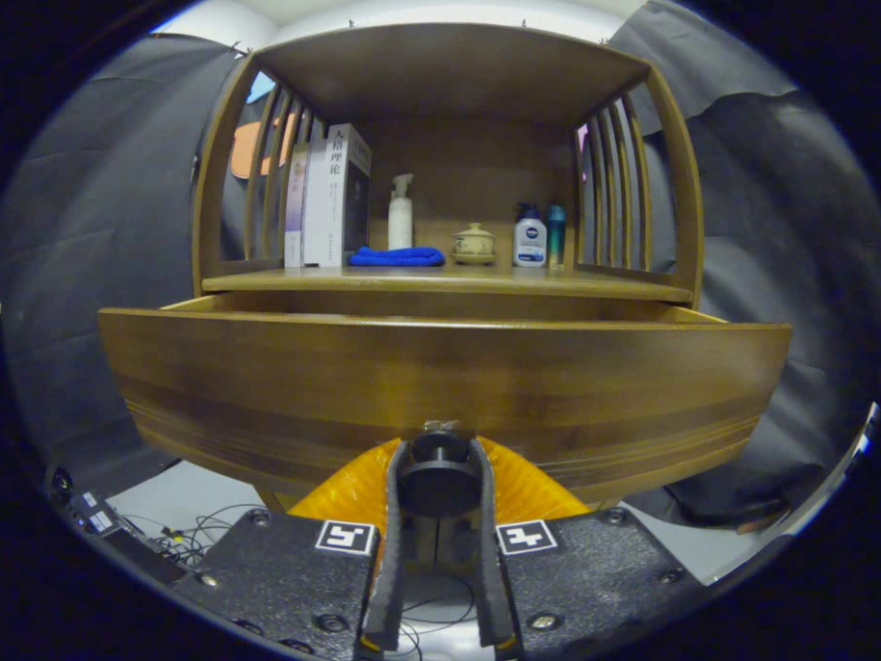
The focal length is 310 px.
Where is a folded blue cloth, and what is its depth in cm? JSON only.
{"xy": [397, 255], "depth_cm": 45.5}
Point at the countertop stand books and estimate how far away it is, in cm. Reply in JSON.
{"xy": [324, 198], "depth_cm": 40.9}
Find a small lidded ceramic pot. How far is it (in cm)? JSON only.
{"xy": [474, 243], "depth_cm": 50.9}
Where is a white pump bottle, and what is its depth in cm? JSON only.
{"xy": [401, 213], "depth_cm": 53.1}
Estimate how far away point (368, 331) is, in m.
0.137
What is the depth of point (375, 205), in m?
0.571
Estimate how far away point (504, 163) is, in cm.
54.5
